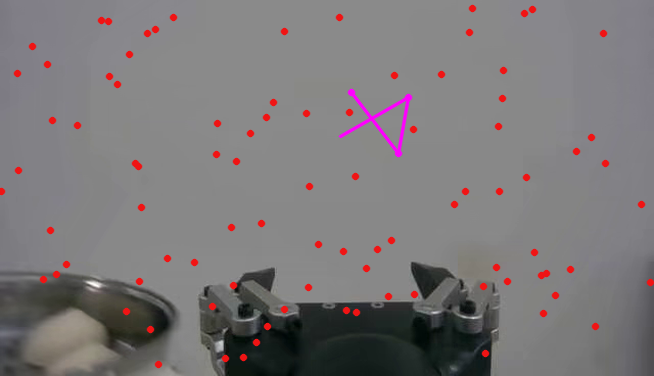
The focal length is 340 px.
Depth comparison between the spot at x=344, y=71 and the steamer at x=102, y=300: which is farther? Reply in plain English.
Measured from the camera, the farther of the spot at x=344, y=71 and the steamer at x=102, y=300 is the spot at x=344, y=71.
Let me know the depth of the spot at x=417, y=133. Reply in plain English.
Along the camera's viewing axis, the spot at x=417, y=133 is 627 mm out.
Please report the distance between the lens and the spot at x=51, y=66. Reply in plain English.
The spot at x=51, y=66 appears at a camera distance of 763 mm.
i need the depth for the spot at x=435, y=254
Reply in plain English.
The camera is separated from the spot at x=435, y=254 by 599 mm.
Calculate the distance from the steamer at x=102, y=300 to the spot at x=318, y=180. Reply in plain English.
The spot at x=318, y=180 lies at a distance from the steamer at x=102, y=300 of about 385 mm.
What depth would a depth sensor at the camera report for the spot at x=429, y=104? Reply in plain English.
The spot at x=429, y=104 is at a depth of 631 mm.
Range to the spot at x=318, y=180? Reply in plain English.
The spot at x=318, y=180 lies at roughly 644 mm from the camera.
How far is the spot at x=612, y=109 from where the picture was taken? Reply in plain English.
The distance from the camera to the spot at x=612, y=109 is 599 mm.
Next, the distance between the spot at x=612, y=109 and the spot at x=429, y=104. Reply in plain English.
A string stretched from the spot at x=612, y=109 to the spot at x=429, y=104 would measure 323 mm.
